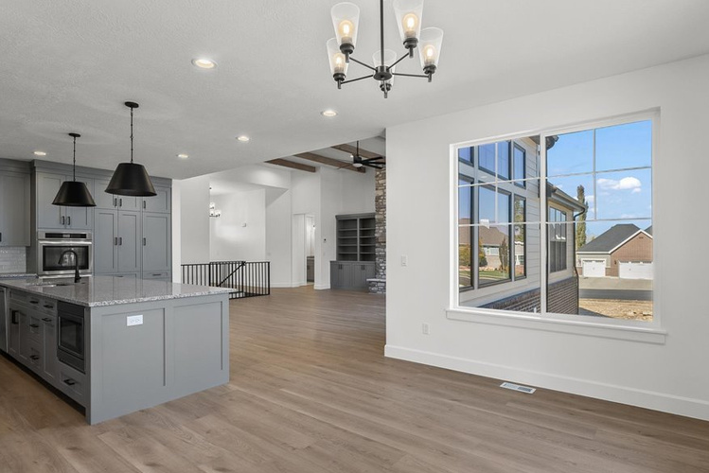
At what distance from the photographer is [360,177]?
13.3 meters

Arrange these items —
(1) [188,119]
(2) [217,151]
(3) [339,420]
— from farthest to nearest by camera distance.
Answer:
(2) [217,151] → (1) [188,119] → (3) [339,420]

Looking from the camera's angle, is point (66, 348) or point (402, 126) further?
point (402, 126)

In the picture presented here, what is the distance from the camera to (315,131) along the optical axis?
500 centimetres

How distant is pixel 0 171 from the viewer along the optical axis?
248 inches

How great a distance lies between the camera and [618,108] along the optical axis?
3396 mm

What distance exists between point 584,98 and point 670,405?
241 centimetres

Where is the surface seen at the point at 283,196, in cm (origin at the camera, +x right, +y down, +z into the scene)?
(-213, -119, 1314)

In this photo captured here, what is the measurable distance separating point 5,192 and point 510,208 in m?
6.92

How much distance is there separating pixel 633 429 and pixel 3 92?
5477 mm

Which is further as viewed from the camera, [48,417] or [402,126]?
[402,126]

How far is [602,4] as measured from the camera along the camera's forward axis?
242 cm

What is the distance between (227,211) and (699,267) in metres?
13.2

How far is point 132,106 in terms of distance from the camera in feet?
13.4

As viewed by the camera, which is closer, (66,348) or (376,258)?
(66,348)

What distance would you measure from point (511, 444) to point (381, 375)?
1.64 meters

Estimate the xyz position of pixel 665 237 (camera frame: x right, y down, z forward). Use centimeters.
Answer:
(227, 1, 318)

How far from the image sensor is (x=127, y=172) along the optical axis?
373cm

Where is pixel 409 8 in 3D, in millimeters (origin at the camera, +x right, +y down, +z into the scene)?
(235, -974, 1890)

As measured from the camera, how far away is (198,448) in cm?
262

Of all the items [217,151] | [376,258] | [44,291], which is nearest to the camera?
[44,291]

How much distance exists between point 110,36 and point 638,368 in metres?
4.33

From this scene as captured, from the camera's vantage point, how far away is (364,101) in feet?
13.1
